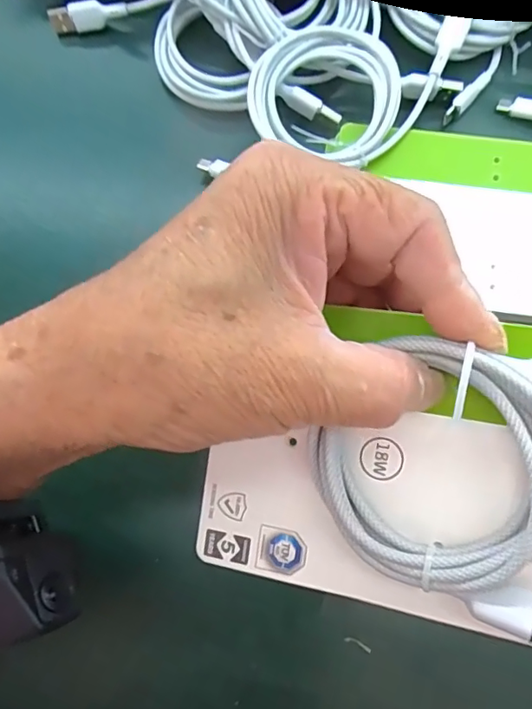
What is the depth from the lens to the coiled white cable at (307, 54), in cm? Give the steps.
Edge pixels: (247, 95), (400, 95)
Real size across the line of sight ~ 8.0 cm
Apparent size = 400 - 247 = 153 px
Focal length ~ 530 px
Depth = focal length * real size / apparent size = 530 * 8.0 / 153 = 27.7 cm
